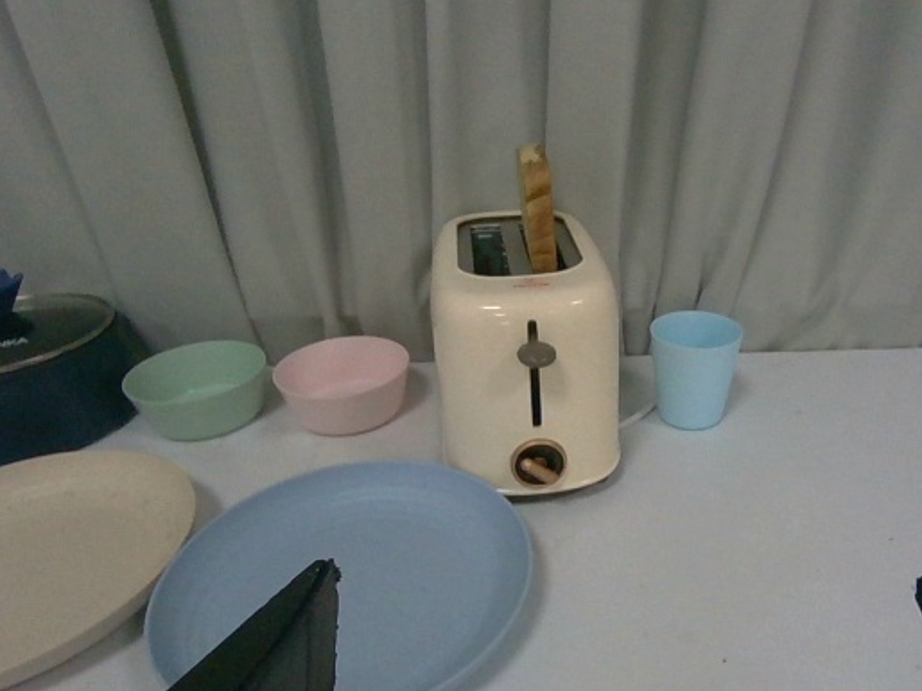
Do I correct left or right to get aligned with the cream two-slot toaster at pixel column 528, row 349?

Left.

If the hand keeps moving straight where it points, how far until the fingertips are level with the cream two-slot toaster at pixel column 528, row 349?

Roughly 33.1 cm.

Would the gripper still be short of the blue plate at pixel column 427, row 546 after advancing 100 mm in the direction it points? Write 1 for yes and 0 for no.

1

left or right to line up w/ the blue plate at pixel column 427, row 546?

Left.

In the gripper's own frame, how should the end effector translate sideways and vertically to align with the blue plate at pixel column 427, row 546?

8.7 cm to the left, then 25.7 cm down.

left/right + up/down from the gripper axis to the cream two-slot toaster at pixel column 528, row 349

1.8 cm to the left, then 12.6 cm down.

